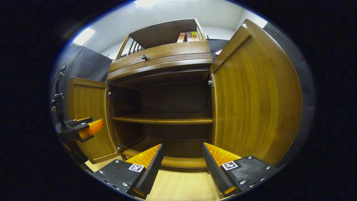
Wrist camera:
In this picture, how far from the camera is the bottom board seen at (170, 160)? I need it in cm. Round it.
Approx. 43 cm

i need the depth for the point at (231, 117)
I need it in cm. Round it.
Approx. 18 cm

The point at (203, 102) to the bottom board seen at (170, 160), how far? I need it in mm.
Approx. 541 mm

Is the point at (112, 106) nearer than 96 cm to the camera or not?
Yes

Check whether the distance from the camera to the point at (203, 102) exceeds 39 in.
No

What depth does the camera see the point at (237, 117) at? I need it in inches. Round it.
Approx. 6 in

